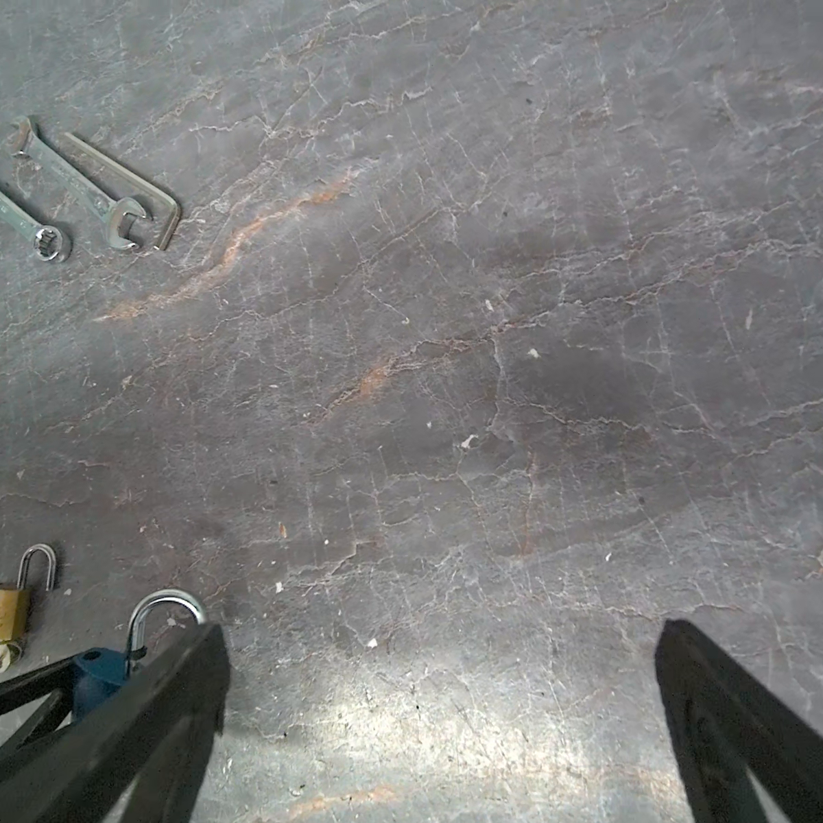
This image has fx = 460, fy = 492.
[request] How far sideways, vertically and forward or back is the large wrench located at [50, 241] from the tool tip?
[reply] 247 millimetres to the left, then 37 millimetres up, then 243 millimetres forward.
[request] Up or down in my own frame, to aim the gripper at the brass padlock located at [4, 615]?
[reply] Down.
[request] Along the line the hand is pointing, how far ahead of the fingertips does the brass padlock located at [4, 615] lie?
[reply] About 115 millimetres.
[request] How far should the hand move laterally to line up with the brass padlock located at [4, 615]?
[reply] 239 millimetres to the left.
